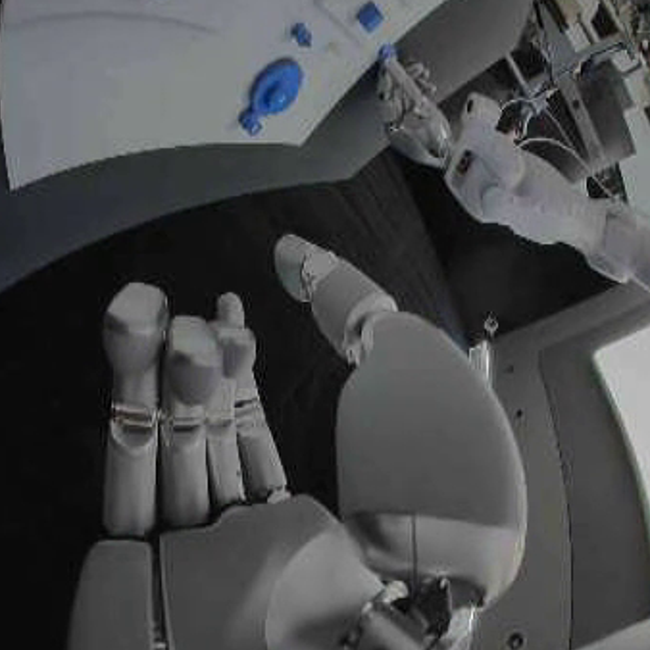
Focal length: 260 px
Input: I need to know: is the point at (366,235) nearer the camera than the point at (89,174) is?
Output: No.
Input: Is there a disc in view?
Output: Yes.
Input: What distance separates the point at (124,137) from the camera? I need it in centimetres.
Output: Approx. 15.2 cm.
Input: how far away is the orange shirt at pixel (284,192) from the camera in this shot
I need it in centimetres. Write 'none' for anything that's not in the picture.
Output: none
